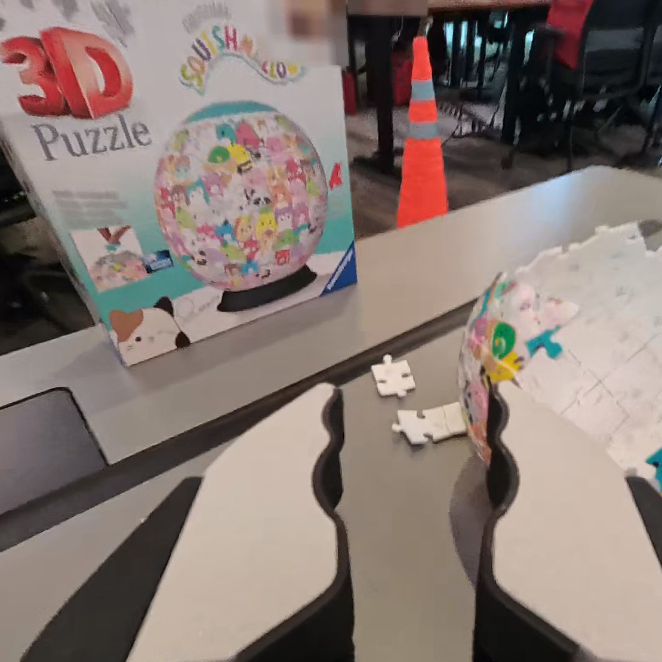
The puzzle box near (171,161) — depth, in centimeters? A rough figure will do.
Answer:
Somewhere near 32 centimeters.
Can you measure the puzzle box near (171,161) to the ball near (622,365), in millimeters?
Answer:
Straight line: 272 millimeters.
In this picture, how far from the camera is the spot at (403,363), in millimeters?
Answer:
I'd say 322 millimeters.
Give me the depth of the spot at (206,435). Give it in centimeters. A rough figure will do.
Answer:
The depth is 29 centimeters.
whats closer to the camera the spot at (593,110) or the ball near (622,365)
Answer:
That would be the ball near (622,365).
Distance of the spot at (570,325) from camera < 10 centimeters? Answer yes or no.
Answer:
no
